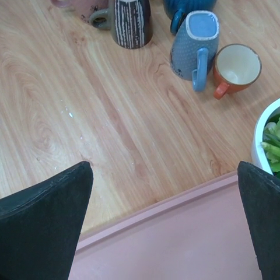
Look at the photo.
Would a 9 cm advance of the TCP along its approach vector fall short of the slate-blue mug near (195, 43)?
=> yes
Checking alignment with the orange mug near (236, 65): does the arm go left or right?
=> With respect to the fingers, the orange mug near (236, 65) is located on the right.
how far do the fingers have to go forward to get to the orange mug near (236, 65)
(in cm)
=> In the pointing direction, the distance still to close between the jaws and the orange mug near (236, 65) is 21.6 cm.
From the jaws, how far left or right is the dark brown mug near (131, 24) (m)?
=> With respect to the gripper tips, the lateral displacement of the dark brown mug near (131, 24) is 0.044 m left.
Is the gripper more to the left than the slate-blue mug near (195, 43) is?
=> yes
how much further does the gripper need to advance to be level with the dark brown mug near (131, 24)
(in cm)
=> The approach-axis offset between the TCP and the dark brown mug near (131, 24) is 25.9 cm.
